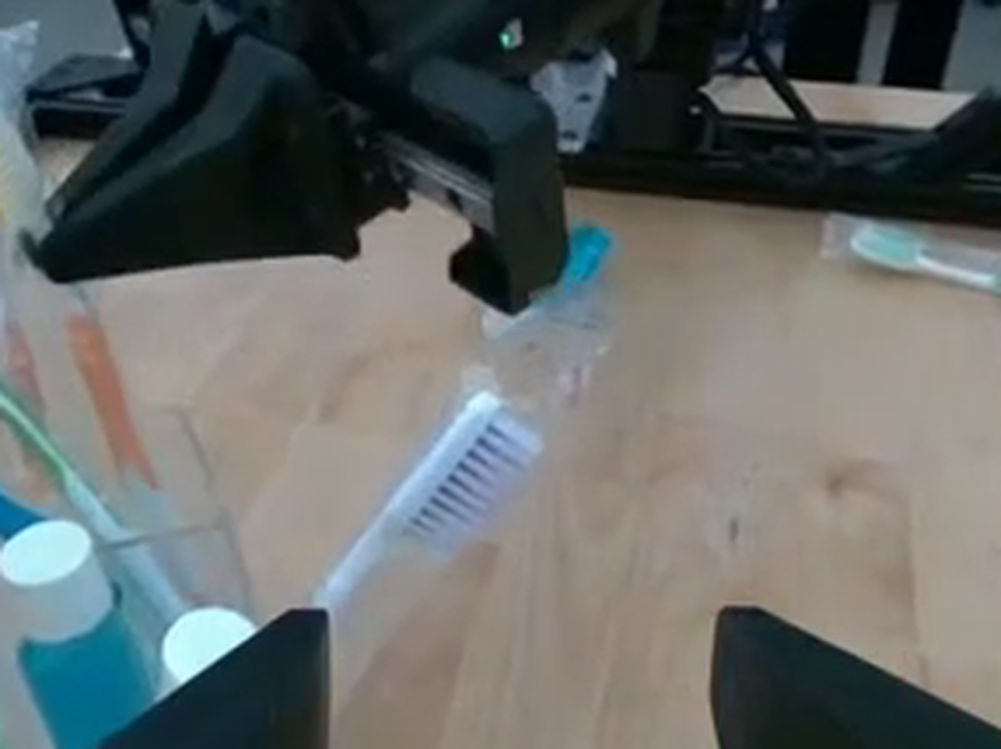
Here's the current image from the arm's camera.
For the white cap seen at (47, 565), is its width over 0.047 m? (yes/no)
No
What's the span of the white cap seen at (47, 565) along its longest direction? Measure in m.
Approximately 0.029 m
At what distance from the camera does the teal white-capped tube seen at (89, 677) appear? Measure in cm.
Approximately 28.7 cm
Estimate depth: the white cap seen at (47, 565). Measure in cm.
Approximately 27.1 cm
